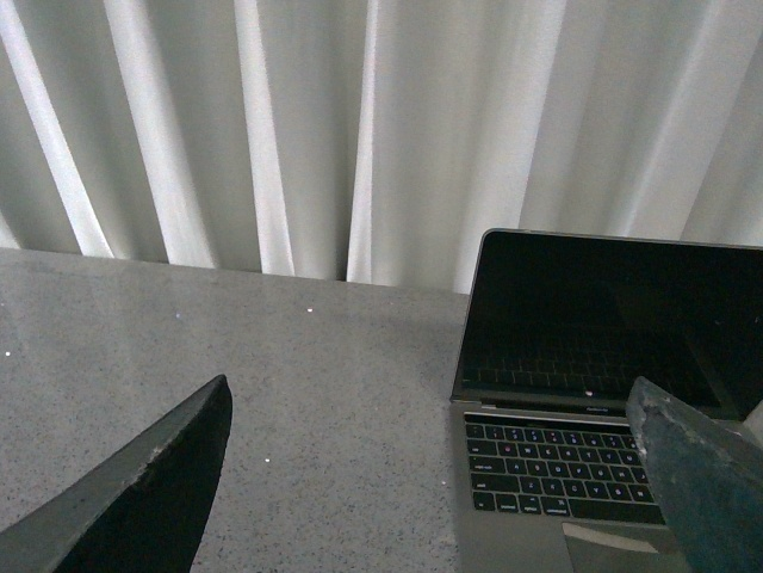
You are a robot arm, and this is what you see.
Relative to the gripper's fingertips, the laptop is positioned 11.2 centimetres to the right, 27.7 centimetres down and 19.4 centimetres forward.
